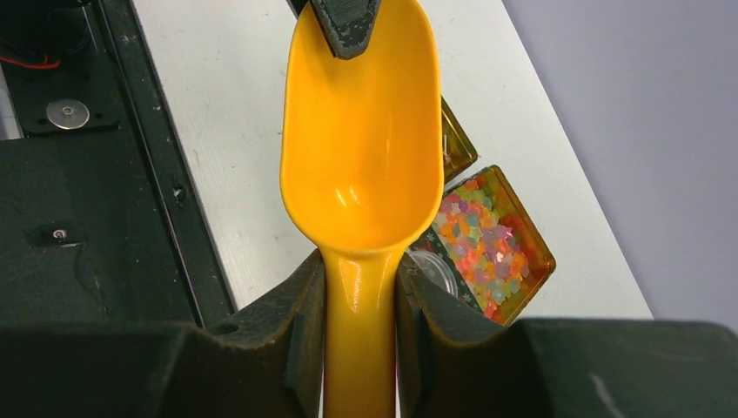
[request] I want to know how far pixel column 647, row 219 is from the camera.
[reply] Maybe 68.8 centimetres.
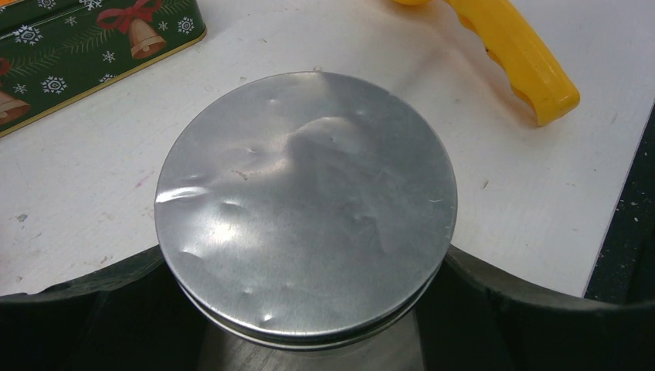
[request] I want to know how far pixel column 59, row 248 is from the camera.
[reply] Maybe 14.8 centimetres.
